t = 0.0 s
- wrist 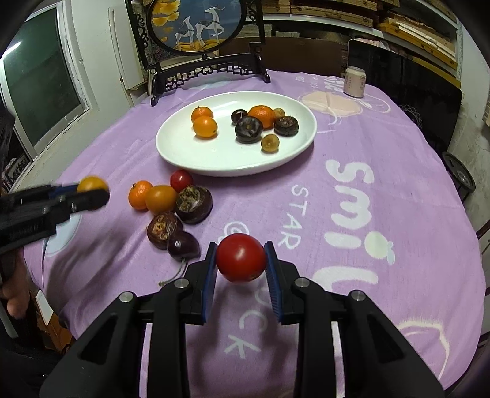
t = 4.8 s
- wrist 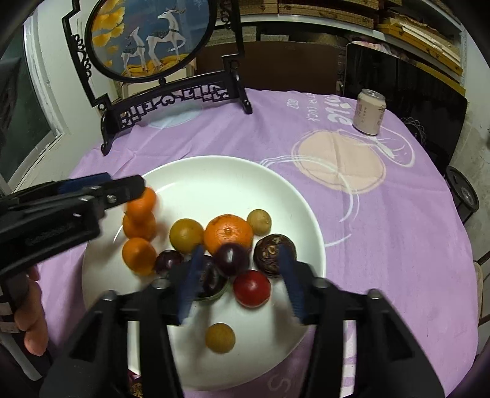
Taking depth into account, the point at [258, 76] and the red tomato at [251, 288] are one hundred eight centimetres apart.
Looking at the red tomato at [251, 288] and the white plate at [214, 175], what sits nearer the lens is the red tomato.
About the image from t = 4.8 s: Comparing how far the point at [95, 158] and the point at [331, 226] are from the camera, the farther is the point at [95, 158].
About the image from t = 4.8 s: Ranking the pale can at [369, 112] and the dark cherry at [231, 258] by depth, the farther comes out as the pale can.
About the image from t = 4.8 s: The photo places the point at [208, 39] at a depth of thirty centimetres.
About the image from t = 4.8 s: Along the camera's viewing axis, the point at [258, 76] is ninety centimetres out.
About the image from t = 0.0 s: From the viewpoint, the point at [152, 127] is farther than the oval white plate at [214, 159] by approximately eleven centimetres.
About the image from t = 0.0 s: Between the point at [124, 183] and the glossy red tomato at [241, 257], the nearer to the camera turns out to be the glossy red tomato at [241, 257].
